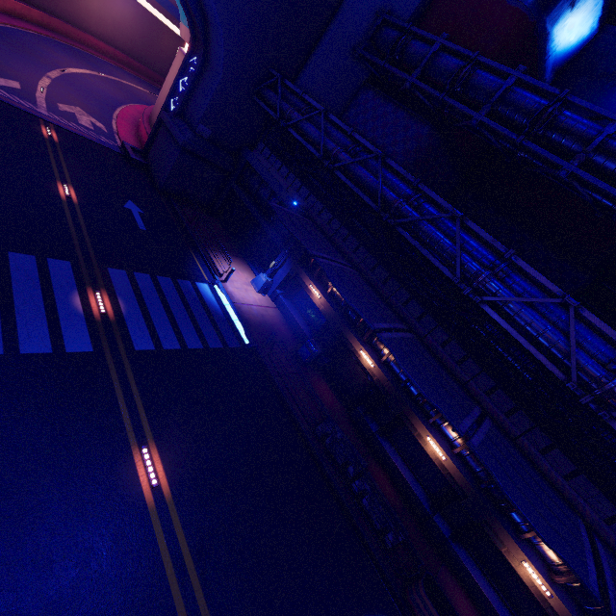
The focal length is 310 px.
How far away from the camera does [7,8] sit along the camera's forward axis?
2809cm

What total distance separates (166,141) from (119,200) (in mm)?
7010

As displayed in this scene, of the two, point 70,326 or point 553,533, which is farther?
point 70,326

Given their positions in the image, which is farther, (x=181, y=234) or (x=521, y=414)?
(x=181, y=234)

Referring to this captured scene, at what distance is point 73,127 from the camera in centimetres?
2055

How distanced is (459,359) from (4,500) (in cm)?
1489

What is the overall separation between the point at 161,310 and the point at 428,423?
13.2 metres

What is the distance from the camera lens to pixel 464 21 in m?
18.3

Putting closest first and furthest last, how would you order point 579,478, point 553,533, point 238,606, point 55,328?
1. point 238,606
2. point 553,533
3. point 55,328
4. point 579,478

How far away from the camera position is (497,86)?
604 inches

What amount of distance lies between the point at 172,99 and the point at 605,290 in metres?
38.8

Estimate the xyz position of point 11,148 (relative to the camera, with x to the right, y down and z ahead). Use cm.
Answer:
(-1442, -774, 1496)

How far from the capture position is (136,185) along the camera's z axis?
20.4 metres

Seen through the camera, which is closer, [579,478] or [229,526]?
[229,526]

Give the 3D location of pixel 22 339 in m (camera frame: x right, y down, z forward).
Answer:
(-8.35, 0.92, 9.02)

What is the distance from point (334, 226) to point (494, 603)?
1832 cm

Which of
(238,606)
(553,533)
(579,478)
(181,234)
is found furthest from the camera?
(181,234)

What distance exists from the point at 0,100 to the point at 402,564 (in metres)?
30.4

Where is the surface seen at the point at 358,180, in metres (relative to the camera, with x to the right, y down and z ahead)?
(2.57, -6.49, 15.68)

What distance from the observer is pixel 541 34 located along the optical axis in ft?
59.5

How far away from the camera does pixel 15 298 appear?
976cm

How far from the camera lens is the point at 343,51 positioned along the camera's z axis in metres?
20.5

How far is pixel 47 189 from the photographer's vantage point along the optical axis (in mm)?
14523
